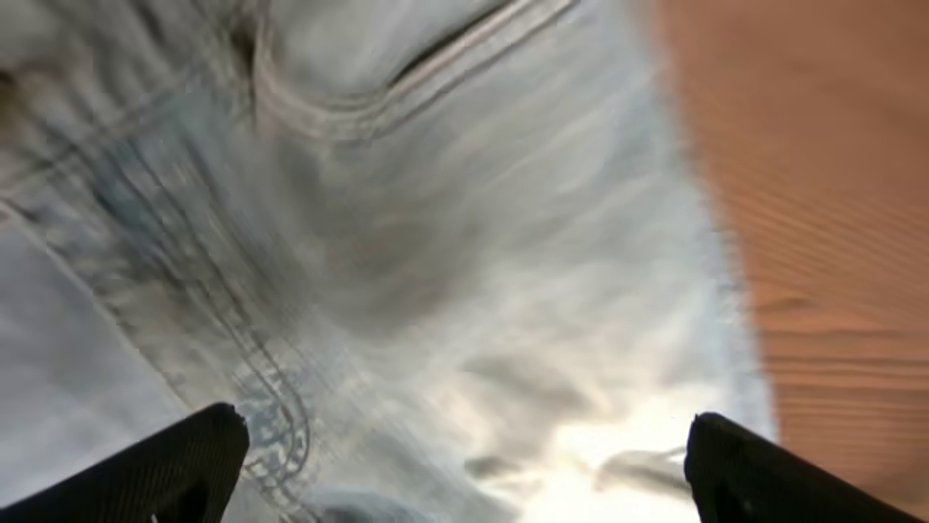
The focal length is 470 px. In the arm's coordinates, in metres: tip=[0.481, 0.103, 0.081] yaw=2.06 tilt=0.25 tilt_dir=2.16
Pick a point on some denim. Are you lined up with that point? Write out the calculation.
Denim: pixel (359, 196)
Spot straight below the gripper: (405, 256)
Offset right in the image ≈ -0.015 m
Offset up in the image ≈ 0.024 m
Image right, in the arm's axes = (cos(yaw), sin(yaw)) = (cos(2.06), sin(2.06)) = (-0.470, 0.883)
Image up, in the arm's axes = (-sin(yaw), cos(yaw)) = (-0.883, -0.470)
Move = offset right * image right + offset up * image up = -0.015 * (-0.470, 0.883) + 0.024 * (-0.883, -0.470) = (-0.014, -0.025) m
Goal = tip + move = (0.481, 0.103) + (-0.014, -0.025) = (0.467, 0.078) m
Length of the move = sqrt((-0.014)^2 + (-0.025)^2) = 0.029 m
Lined up (within 0.02 m)? 0.029 >= 0.02, so no
